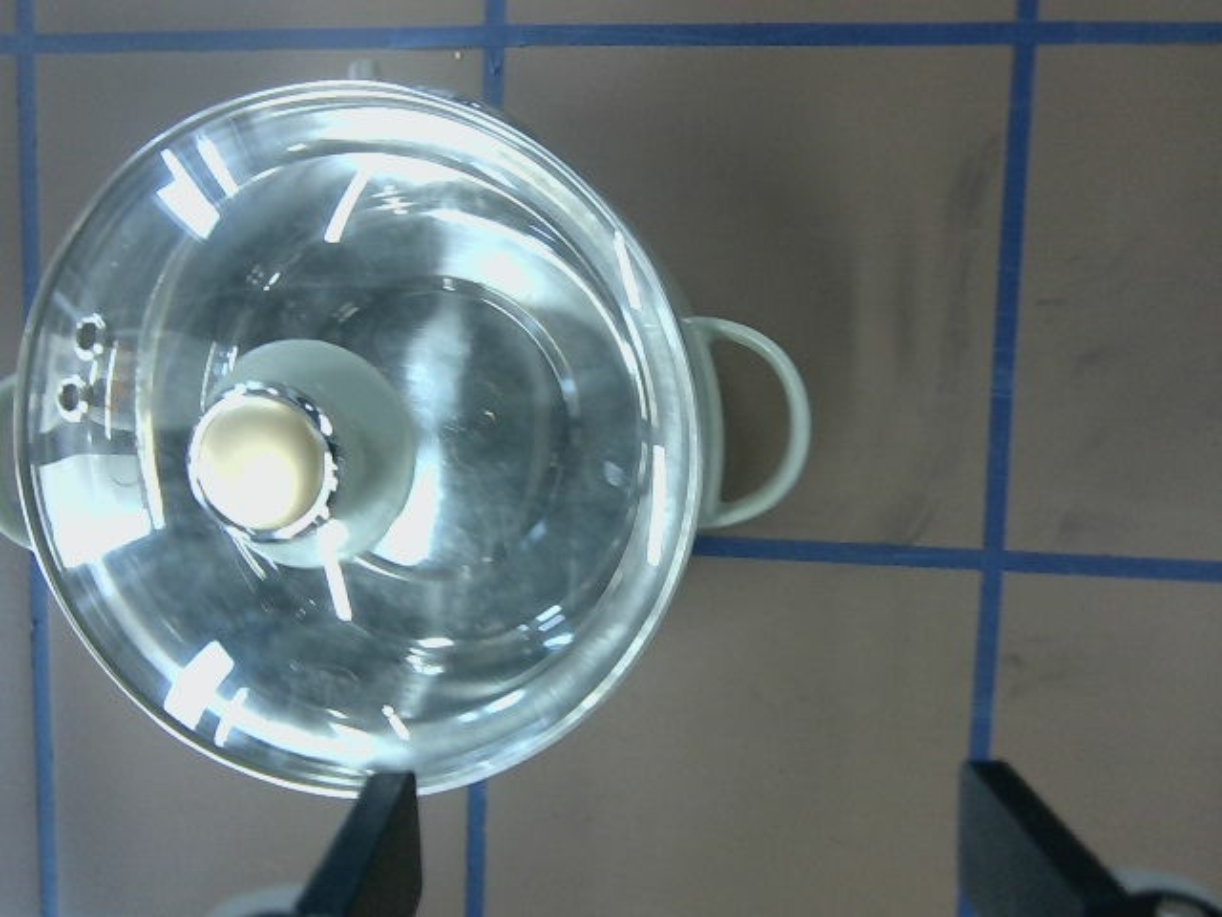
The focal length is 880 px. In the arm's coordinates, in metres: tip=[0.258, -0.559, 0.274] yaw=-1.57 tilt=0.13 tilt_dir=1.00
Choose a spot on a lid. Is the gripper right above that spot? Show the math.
Lid: pixel (358, 457)
Going straight down, the gripper lands at: (704, 565)
Error right in the image ≈ -0.096 m
Error up in the image ≈ 0.058 m
Image right, in the arm's axes = (cos(yaw), sin(yaw)) = (cos(-1.57), sin(-1.57)) = (0.001, -1.000)
Image up, in the arm's axes = (-sin(yaw), cos(yaw)) = (1.000, 0.001)
Move = error right × image right + error up × image up = -0.096 × (0.001, -1.000) + 0.058 × (1.000, 0.001) = (0.058, 0.096) m
Target = tip + move = (0.258, -0.559) + (0.058, 0.096) = (0.316, -0.463) m
Length of the move = √(0.058² + 0.096²) = 0.112 m
Lined up (within 0.02 m)? 0.112 ≥ 0.02, so no
